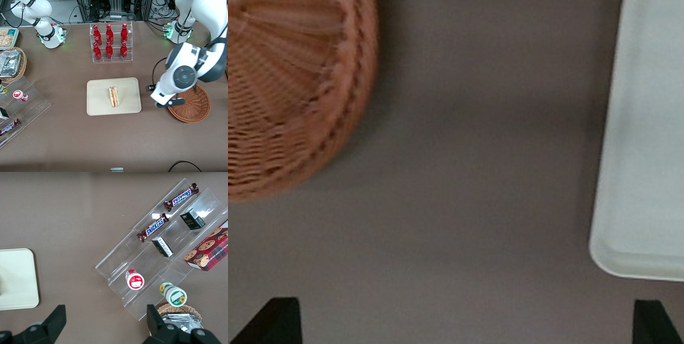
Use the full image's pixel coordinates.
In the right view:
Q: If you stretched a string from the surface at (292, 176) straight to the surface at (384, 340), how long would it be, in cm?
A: 22.4 centimetres
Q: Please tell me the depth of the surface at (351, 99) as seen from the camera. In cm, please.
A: 39.2 centimetres
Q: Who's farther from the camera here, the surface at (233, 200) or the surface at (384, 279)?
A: The surface at (384, 279)
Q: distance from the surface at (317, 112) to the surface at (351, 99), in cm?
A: 5.4 centimetres
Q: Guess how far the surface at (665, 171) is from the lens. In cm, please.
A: 44.3 centimetres
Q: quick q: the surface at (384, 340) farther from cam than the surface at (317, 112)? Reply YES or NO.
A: YES
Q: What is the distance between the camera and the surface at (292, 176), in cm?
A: 43.0 centimetres
